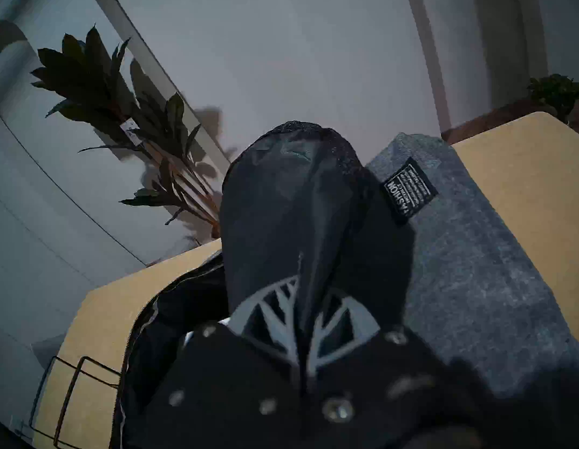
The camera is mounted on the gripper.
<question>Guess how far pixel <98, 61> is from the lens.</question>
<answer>Around 100.3 centimetres.</answer>
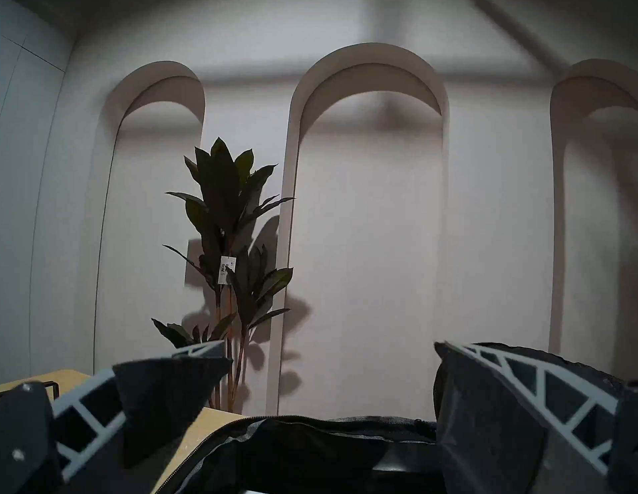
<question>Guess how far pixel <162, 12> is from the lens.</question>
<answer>Around 190.5 centimetres.</answer>
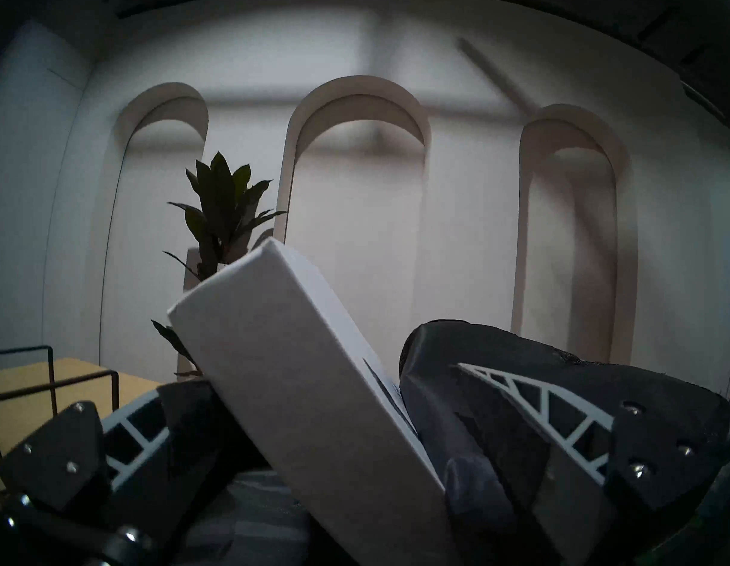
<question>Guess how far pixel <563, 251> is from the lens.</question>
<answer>Around 166.6 centimetres.</answer>
